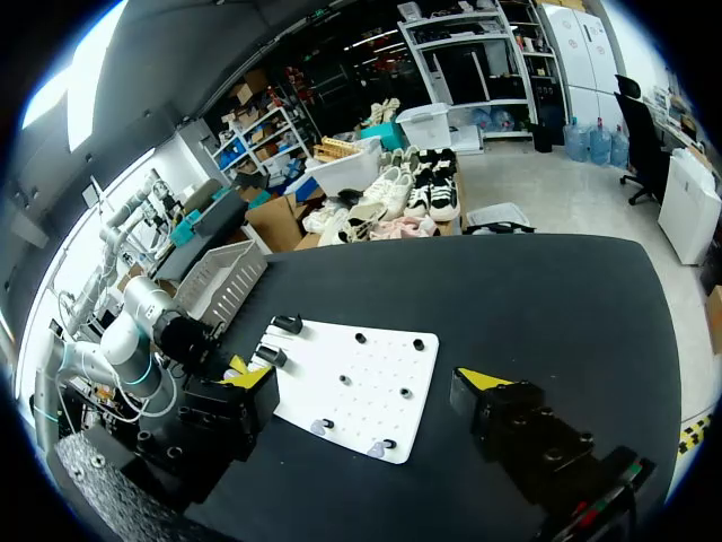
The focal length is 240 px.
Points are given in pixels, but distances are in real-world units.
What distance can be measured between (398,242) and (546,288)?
0.27m

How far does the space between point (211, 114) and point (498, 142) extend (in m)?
5.27

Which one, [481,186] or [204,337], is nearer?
[204,337]

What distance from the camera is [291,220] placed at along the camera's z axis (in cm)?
157.5

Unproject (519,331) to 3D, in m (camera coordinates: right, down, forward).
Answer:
(0.183, 0.057, 0.237)

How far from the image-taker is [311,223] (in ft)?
3.62

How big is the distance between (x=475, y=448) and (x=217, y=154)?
5.38 meters

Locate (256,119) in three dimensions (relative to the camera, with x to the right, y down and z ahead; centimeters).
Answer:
(-170.2, -256.3, 277.3)

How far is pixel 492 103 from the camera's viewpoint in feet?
5.86

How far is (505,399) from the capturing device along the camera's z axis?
0.209 feet

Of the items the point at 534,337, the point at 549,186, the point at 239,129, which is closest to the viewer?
the point at 534,337

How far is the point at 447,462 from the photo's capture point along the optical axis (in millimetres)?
179

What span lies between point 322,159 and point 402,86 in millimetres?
2639

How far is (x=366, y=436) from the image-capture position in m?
0.23

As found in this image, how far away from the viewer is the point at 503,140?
225.7 cm

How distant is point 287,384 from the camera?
1.021 ft

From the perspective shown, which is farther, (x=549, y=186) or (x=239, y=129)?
(x=239, y=129)

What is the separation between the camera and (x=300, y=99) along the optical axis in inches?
100.73

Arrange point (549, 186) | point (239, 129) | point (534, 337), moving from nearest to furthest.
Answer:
1. point (534, 337)
2. point (549, 186)
3. point (239, 129)

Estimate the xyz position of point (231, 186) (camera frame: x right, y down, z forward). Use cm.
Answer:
(-256.6, -185.1, 377.2)

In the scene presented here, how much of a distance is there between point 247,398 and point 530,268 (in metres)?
0.36

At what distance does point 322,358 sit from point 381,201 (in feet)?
2.44

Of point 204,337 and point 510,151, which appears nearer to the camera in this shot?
point 204,337
